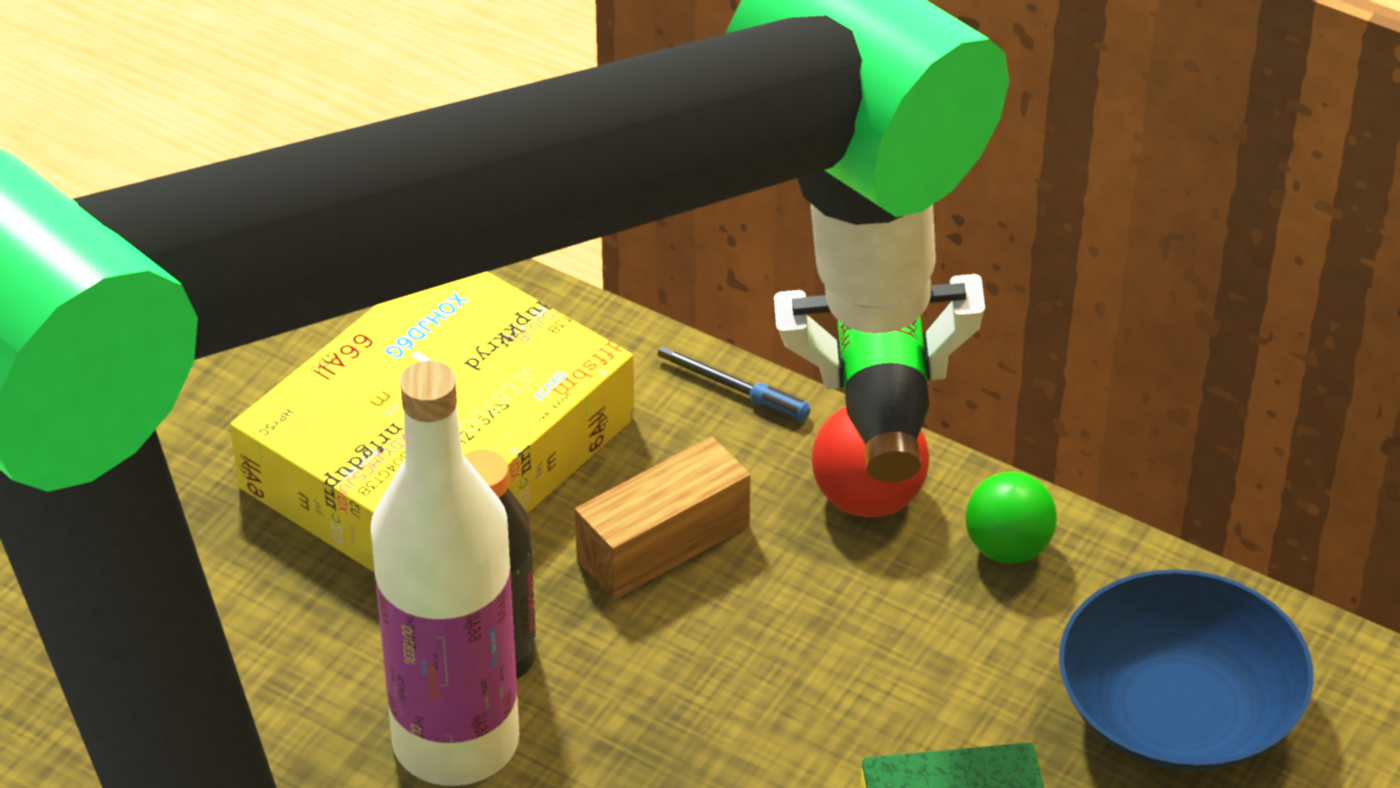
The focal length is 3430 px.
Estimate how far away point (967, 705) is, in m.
2.063
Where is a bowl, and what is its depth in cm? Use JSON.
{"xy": [1185, 669], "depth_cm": 207.7}
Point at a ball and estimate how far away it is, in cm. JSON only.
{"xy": [1011, 517], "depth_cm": 210.3}
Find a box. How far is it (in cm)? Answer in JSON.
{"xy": [506, 405], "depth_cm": 215.5}
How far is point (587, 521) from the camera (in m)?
2.102
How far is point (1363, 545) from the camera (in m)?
2.588
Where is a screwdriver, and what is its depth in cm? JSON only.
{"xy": [755, 392], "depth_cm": 222.8}
